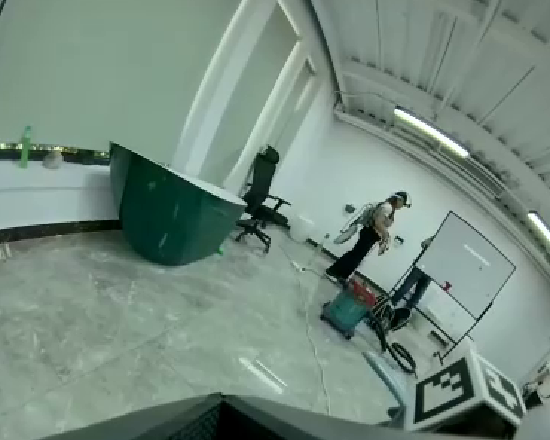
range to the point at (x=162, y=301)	107cm
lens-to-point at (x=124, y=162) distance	103cm
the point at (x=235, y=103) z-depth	233cm
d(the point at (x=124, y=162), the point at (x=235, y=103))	162cm
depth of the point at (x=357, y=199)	465cm
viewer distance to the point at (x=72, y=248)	102cm
